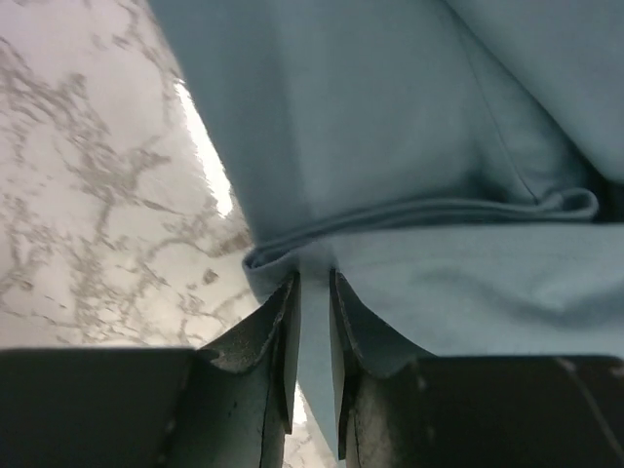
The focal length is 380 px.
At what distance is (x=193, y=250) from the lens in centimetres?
15.2

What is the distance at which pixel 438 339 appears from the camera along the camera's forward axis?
169 millimetres

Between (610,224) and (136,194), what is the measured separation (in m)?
0.168

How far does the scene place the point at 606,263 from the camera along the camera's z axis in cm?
14.3

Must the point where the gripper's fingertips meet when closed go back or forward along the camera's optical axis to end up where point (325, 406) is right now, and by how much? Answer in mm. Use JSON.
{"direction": "forward", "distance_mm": 53}

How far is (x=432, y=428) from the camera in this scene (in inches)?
1.21

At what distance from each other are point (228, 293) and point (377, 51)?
4.34 inches

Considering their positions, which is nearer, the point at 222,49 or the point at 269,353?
the point at 269,353

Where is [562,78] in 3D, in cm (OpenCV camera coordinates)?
(7.2, -4.6, 11.1)

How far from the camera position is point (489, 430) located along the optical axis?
0.098ft

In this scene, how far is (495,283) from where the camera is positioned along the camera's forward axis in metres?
0.151

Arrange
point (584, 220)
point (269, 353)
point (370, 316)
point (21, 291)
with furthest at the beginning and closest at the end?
point (21, 291), point (584, 220), point (370, 316), point (269, 353)

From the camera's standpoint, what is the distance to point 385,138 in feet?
0.427

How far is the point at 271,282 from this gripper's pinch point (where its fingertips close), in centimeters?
1.7

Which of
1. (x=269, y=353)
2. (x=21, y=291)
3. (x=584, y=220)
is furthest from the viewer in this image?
(x=21, y=291)

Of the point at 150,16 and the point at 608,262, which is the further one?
the point at 608,262

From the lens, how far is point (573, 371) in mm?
33

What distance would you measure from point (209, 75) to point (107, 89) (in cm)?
3.3

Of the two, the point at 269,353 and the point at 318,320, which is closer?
the point at 269,353

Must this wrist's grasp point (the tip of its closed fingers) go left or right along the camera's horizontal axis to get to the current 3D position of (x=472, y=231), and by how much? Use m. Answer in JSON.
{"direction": "right", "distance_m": 0.057}

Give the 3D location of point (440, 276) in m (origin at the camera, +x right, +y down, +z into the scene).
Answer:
(0.048, 0.016, 0.151)

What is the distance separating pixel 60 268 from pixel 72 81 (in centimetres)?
7.5

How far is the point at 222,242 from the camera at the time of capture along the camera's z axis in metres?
0.152

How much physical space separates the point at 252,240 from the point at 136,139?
5.5 cm

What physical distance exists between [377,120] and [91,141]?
9.7 cm

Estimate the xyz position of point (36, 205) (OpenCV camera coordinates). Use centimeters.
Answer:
(-10.3, -1.1, 13.8)

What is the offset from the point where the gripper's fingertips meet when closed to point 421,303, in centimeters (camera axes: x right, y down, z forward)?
(4.5, 1.0, 1.0)
